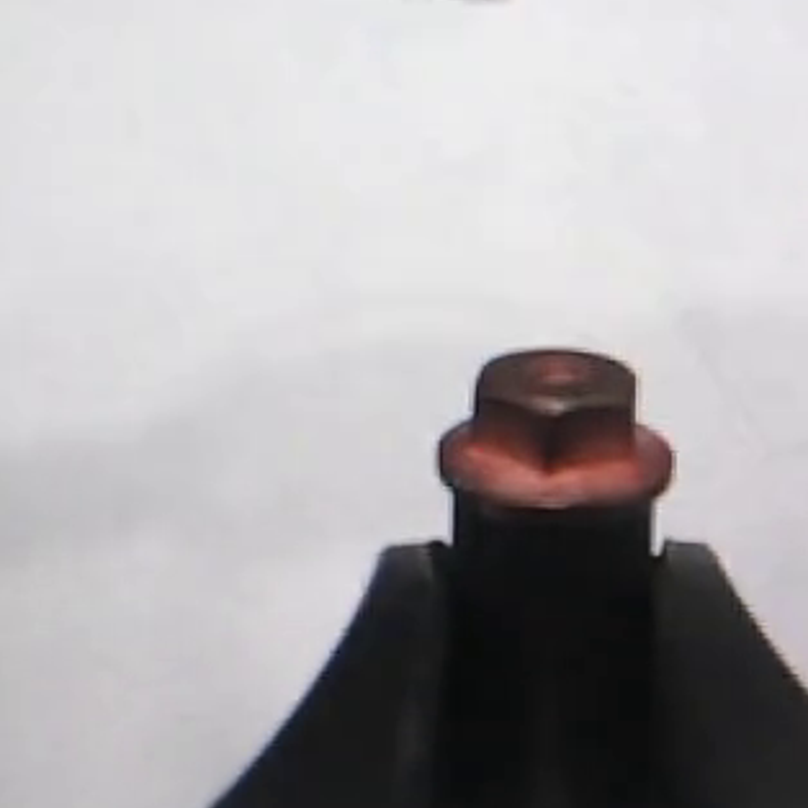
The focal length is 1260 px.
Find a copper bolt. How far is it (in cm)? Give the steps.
Pixel: (551, 438)
Edge pixels: (555, 351), (555, 508)
Apparent span = 508 − 351 = 157 px
Actual span ≈ 1.3 cm
Distance from the camera = focal length × actual span / apparent span = 1260 × 1.3 / 157 = 10.4 cm
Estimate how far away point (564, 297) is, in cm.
47.8
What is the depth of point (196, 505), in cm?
43.4
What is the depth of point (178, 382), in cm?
46.6
